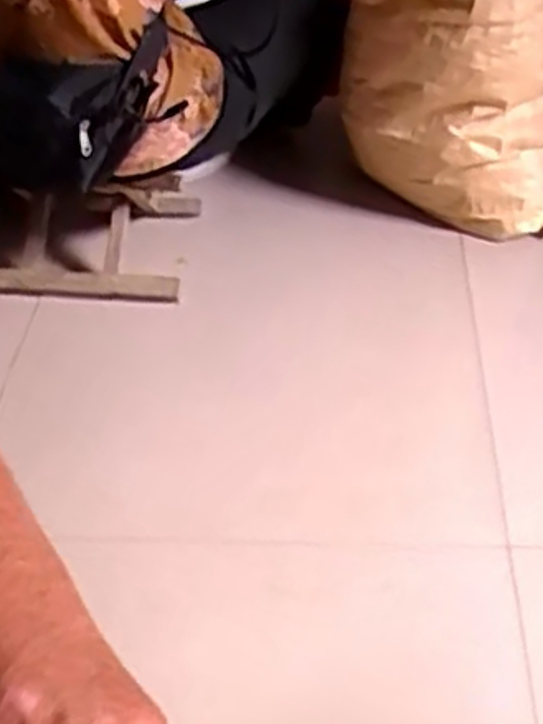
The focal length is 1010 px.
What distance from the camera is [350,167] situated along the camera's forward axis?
1864 mm

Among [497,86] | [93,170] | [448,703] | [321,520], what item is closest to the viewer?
[448,703]

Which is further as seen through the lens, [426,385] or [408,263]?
[408,263]

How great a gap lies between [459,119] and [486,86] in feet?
0.20

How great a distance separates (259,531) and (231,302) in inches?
15.19

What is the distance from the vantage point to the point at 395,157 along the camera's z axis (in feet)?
4.86

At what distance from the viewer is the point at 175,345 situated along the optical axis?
52.85 inches

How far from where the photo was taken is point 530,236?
1.51 metres

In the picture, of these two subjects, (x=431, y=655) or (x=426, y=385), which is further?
(x=426, y=385)

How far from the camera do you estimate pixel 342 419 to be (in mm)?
1218

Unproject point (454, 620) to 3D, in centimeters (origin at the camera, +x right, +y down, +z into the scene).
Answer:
(18.2, 25.7, 99.9)

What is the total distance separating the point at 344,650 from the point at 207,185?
2.724 ft

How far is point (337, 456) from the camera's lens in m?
1.17

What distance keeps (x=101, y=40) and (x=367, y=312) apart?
485mm

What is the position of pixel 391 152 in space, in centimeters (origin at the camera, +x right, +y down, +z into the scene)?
(17.9, -31.1, 148.1)

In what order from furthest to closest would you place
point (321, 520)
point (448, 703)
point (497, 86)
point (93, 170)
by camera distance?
1. point (497, 86)
2. point (93, 170)
3. point (321, 520)
4. point (448, 703)

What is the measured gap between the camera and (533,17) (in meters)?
1.34

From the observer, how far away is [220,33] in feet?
4.26

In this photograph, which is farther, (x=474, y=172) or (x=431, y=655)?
(x=474, y=172)

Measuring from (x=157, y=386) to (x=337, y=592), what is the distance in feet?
1.30

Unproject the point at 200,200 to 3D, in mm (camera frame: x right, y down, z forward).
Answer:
(-106, -246, 1539)

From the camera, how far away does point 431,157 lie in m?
1.44

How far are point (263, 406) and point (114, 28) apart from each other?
478 millimetres
